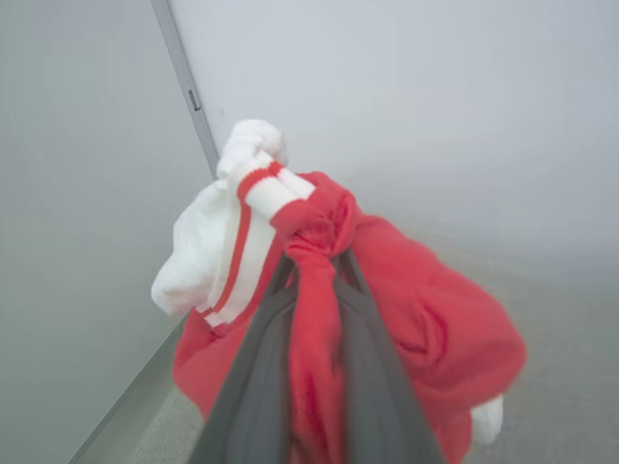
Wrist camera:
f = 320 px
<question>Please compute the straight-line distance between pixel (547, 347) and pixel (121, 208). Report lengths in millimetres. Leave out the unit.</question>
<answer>593</answer>
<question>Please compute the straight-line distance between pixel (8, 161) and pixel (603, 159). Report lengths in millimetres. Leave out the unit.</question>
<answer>710</answer>
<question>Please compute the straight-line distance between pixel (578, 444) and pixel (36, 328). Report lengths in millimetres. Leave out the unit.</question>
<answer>625</answer>
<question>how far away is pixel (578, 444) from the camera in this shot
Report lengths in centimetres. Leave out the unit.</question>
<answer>23.2</answer>
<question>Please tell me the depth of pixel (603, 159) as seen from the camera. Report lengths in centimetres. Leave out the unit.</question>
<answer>35.2</answer>
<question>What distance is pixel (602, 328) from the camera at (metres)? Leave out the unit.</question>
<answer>0.312</answer>
